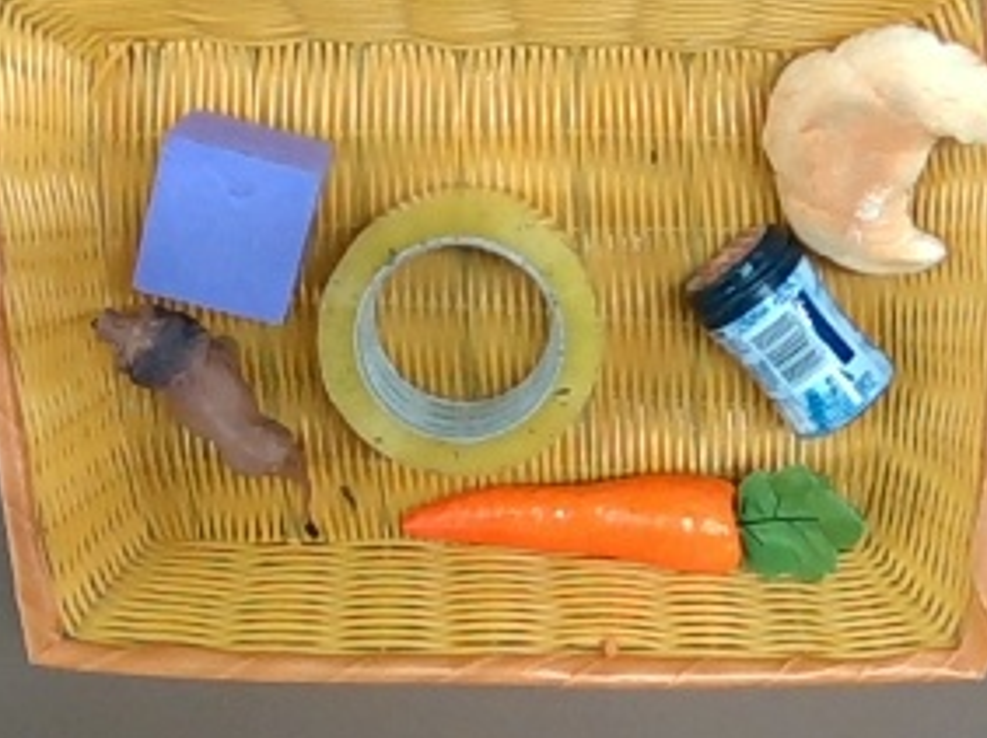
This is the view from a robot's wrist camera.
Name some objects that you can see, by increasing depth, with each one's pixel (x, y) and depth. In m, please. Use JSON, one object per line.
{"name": "purple block", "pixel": [232, 204], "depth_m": 0.498}
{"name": "brown toy animal", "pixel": [197, 372], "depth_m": 0.523}
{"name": "blue jar", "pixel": [761, 299], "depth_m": 0.526}
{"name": "yellow tape roll", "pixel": [400, 421], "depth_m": 0.537}
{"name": "orange toy carrot", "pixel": [789, 522], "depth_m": 0.550}

